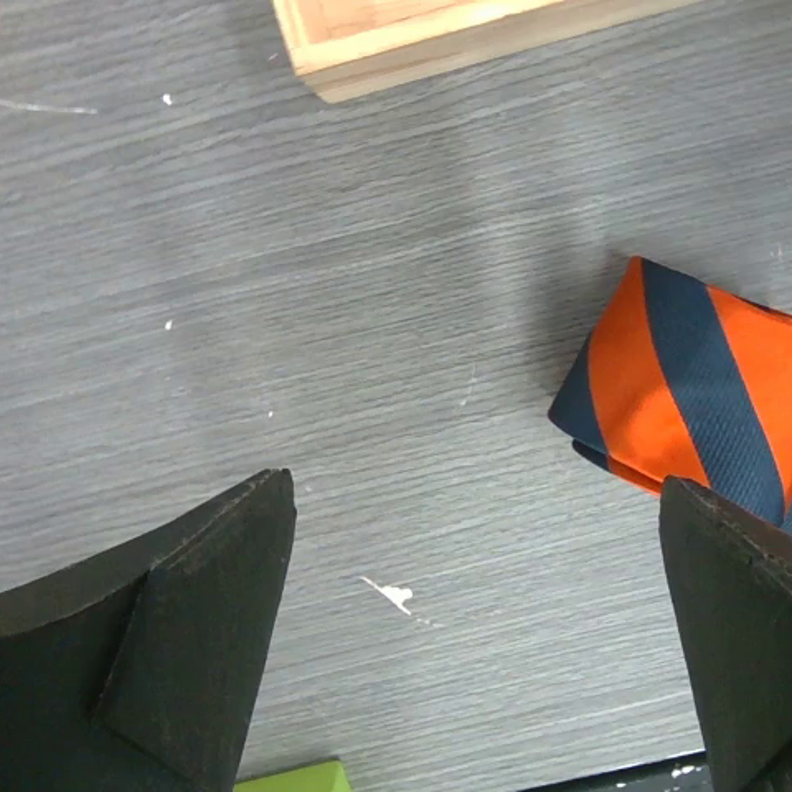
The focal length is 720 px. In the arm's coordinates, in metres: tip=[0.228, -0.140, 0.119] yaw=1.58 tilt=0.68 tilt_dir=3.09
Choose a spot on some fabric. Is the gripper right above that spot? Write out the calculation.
Fabric: at (716, 396)
Spot straight below the gripper: (464, 394)
Gap right in the picture ≈ 0.068 m
Gap up in the picture ≈ 0.010 m
Picture right, in the arm's axes = (cos(yaw), sin(yaw)) = (cos(1.58), sin(1.58)) = (-0.009, 1.000)
Picture up, in the arm's axes = (-sin(yaw), cos(yaw)) = (-1.000, -0.009)
Move = gap right · picture right + gap up · picture up = 0.068 · (-0.009, 1.000) + 0.010 · (-1.000, -0.009) = (-0.011, 0.068) m
Goal = tip + move = (0.228, -0.140) + (-0.011, 0.068) = (0.217, -0.072) m
Distance to move = √((-0.011)² + 0.068²) = 0.069 m
Lined up (within 0.02 m)? 0.069 ≥ 0.02, so no
